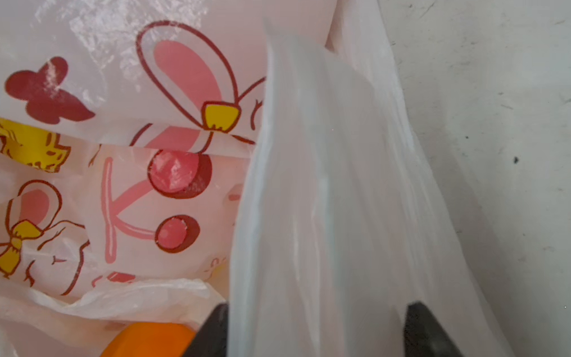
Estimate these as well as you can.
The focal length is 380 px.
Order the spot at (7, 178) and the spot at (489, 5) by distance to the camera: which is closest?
the spot at (489, 5)

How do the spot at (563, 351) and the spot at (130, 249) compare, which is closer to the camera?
the spot at (563, 351)

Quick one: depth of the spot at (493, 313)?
5.5 inches

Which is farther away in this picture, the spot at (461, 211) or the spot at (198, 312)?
the spot at (198, 312)

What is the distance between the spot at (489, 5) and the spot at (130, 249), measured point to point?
6.9 inches

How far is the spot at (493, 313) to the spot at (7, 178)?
8.3 inches

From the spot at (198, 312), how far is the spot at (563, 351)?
6.0 inches

